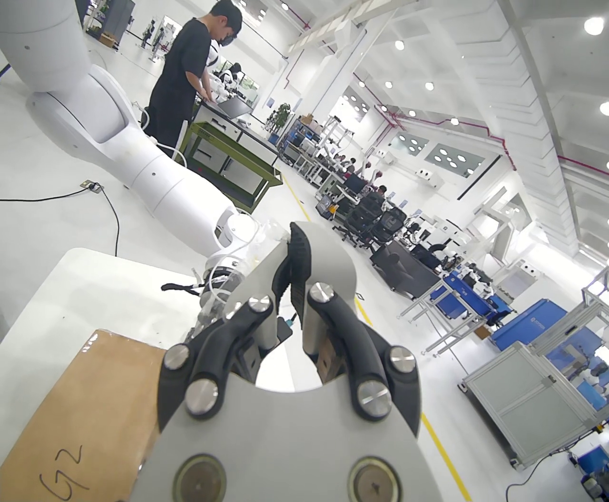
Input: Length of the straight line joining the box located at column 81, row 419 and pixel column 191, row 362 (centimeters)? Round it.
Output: 29 cm
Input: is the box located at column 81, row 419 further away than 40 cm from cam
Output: No
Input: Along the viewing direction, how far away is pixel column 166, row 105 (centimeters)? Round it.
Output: 149 cm
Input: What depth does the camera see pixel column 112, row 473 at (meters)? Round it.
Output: 0.20 m
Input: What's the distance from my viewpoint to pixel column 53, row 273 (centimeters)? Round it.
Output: 47 cm
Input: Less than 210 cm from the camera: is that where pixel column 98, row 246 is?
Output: Yes
